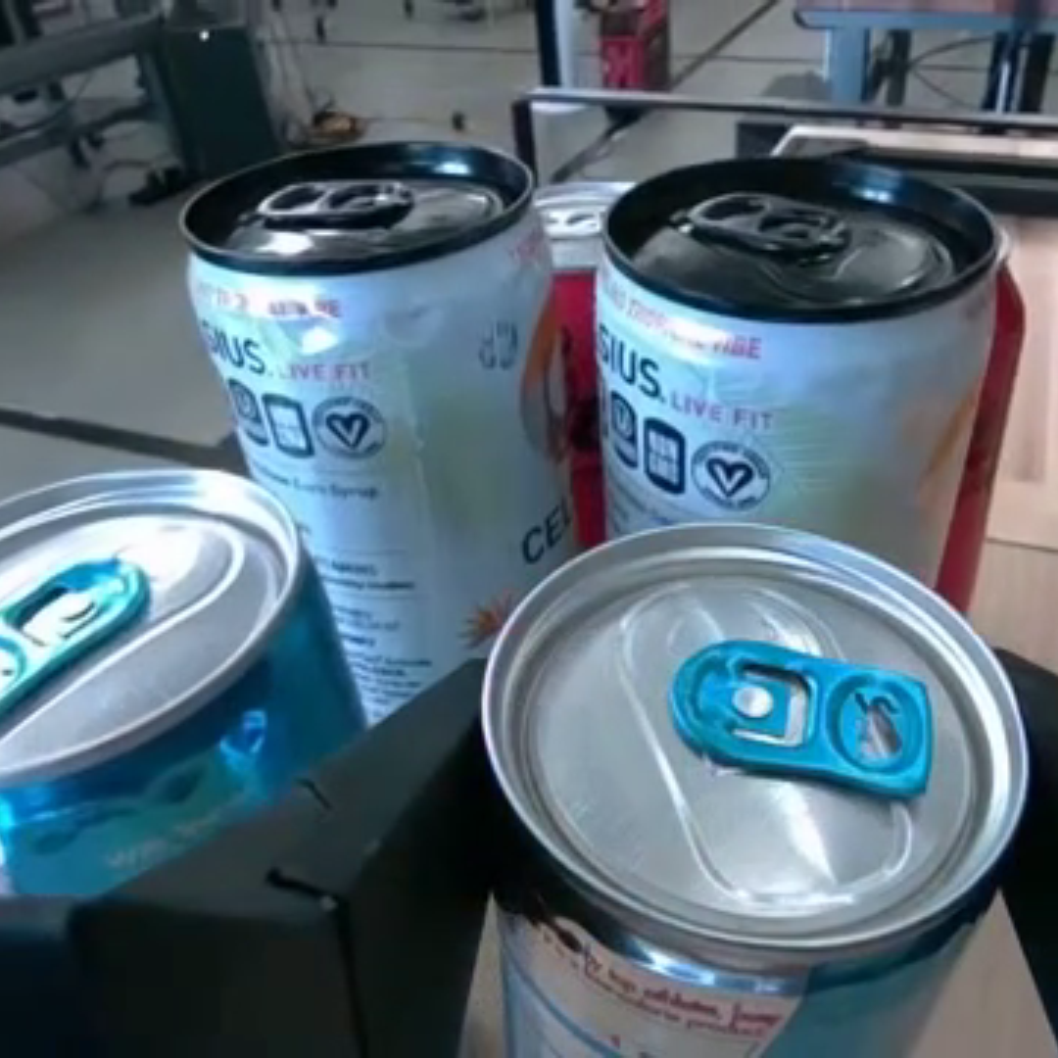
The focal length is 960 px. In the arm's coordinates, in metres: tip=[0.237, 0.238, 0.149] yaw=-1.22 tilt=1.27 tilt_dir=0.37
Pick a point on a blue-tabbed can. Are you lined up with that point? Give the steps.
Blue-tabbed can: pixel (39, 636)
Where the gripper would land if lowered vertically: (737, 703)
Offset right in the picture ≈ -0.079 m
Offset up in the picture ≈ 0.003 m
Picture right, in the arm's axes = (cos(yaw), sin(yaw)) = (cos(-1.22), sin(-1.22)) = (0.344, -0.939)
Picture up, in the arm's axes = (-sin(yaw), cos(yaw)) = (0.939, 0.344)
Move = offset right × picture right + offset up × picture up = -0.079 × (0.344, -0.939) + 0.003 × (0.939, 0.344) = (-0.024, 0.075) m
New position = tip + move = (0.237, 0.238) + (-0.024, 0.075) = (0.213, 0.313) m
Length of the move = √((-0.024)² + 0.075²) = 0.079 m
Lined up (within 0.02 m)? 0.079 ≥ 0.02, so no
